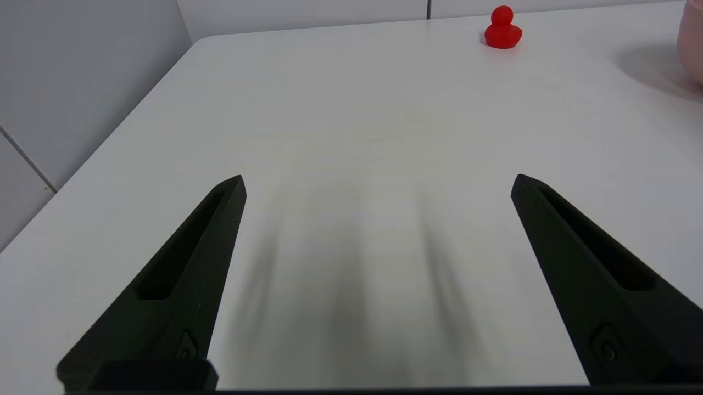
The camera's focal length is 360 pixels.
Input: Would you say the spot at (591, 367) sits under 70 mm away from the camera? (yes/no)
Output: No.
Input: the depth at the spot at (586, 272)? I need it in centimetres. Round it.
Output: 8 cm.
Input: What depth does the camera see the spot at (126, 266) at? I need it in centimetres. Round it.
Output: 23 cm.
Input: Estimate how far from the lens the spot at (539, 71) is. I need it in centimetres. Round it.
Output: 41 cm.
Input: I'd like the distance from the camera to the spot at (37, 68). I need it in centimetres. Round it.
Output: 30 cm.
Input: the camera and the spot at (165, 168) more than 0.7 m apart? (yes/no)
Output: No.
